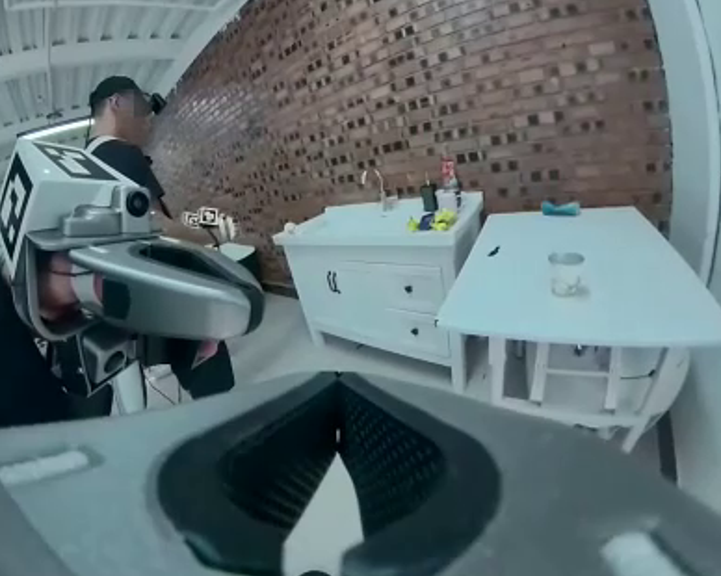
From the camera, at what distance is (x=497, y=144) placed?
1074 millimetres

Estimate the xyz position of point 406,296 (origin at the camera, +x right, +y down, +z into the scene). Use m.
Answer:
(0.193, 0.038, 1.202)

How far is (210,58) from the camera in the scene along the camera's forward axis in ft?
5.56

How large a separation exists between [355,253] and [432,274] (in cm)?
35.0

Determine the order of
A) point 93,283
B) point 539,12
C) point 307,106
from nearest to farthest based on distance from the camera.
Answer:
point 93,283 < point 539,12 < point 307,106

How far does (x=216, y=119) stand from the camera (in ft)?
6.61

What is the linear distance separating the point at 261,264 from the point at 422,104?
81.01 inches

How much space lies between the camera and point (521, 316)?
1.783 ft

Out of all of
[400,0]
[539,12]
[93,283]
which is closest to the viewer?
[93,283]

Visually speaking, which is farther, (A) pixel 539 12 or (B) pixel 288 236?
(B) pixel 288 236

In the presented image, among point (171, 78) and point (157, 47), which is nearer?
point (157, 47)

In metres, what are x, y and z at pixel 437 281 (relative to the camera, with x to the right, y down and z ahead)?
(0.297, -0.020, 1.077)

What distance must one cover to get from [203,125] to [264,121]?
0.98 m

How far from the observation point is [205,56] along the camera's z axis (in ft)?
5.63

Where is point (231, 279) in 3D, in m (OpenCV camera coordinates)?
(-0.066, -0.003, 0.136)

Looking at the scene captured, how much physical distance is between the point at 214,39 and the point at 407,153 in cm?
199.5

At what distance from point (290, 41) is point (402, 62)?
80.5 centimetres

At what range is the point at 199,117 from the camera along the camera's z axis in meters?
2.13

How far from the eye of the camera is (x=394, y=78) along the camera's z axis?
3.738 ft

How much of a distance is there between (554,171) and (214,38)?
2.64m

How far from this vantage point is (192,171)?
8.653 feet

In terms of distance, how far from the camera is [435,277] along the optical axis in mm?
1071

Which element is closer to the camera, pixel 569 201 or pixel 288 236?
pixel 569 201
